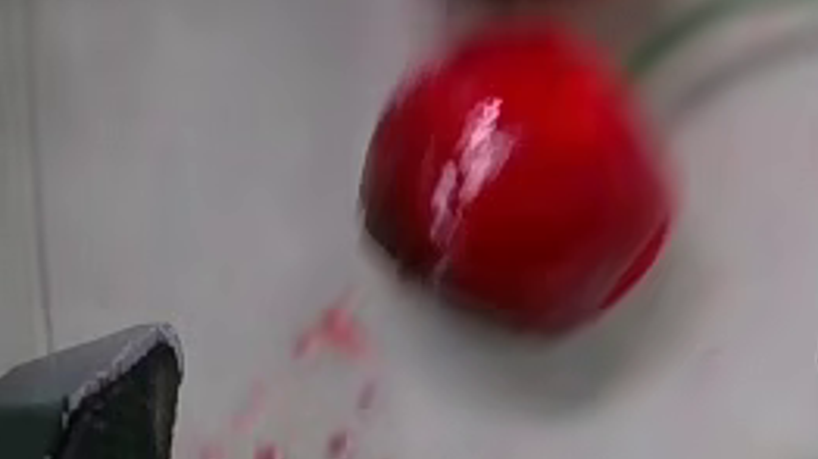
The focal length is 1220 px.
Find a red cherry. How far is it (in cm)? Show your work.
Location: (516, 195)
Opposite edges: (412, 74), (626, 289)
Size in pixels = sqrt((626 - 412)**2 + (289 - 74)**2) = 303 px
True size ~ 3.4 cm
Depth = focal length * true size / size in pixels = 1220 * 3.4 / 303 = 13.7 cm
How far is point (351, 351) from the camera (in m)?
0.147
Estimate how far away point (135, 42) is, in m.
0.144
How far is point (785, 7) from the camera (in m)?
0.140
